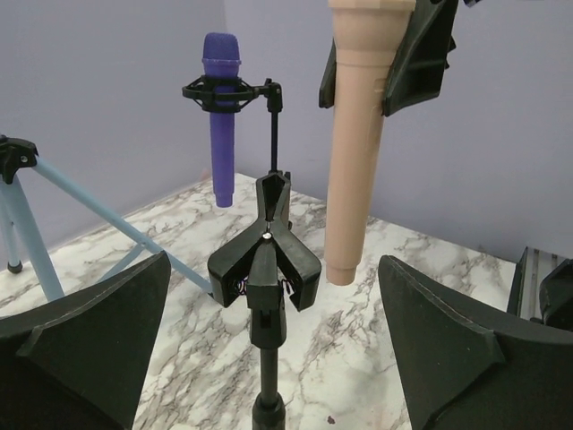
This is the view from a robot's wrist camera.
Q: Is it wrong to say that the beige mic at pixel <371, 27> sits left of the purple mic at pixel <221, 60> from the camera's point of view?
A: yes
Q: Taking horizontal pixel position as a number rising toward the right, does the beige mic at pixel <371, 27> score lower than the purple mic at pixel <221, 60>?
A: no
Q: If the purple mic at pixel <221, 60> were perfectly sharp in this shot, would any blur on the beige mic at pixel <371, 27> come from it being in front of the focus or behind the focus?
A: in front of the focus
